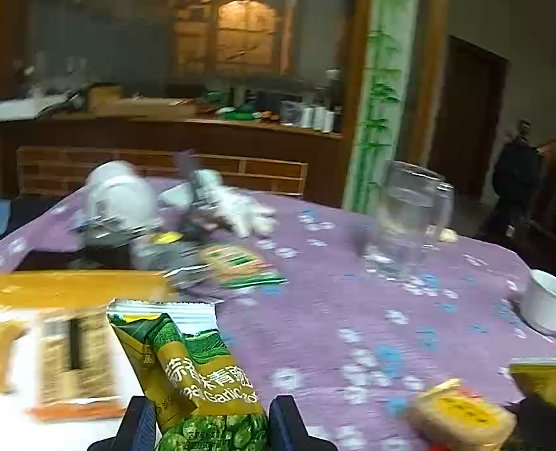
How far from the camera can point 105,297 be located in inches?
12.17

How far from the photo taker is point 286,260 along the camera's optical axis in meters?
0.505

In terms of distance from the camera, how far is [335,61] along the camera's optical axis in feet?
4.301

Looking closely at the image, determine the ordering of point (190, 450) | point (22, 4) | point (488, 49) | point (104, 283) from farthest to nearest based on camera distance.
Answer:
point (488, 49) → point (22, 4) → point (104, 283) → point (190, 450)

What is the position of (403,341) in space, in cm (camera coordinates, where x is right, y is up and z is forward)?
(13.3, -11.4, 38.7)

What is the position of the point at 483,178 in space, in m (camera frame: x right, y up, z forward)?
(2.680, 0.712, 4.703)

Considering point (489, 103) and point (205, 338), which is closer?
point (205, 338)

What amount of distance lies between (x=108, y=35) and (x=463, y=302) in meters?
1.370

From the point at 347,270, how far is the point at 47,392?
15.54 inches

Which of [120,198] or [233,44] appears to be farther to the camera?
[233,44]

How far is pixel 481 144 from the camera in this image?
458.6 cm

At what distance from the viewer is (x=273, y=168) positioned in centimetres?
125.2

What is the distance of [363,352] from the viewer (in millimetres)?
355

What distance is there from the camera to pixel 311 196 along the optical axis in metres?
1.304

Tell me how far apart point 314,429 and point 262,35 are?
1.309 metres

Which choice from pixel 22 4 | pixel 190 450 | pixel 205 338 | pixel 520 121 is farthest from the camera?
pixel 520 121

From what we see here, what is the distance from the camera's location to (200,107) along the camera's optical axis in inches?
50.44

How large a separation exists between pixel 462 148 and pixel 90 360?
5.122m

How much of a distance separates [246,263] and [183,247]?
0.264 ft

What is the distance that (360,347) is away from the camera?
36.1 cm

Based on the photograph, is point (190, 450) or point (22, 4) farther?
point (22, 4)

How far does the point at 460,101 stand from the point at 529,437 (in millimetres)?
5141

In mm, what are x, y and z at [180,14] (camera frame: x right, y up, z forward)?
(-299, 755, 1233)
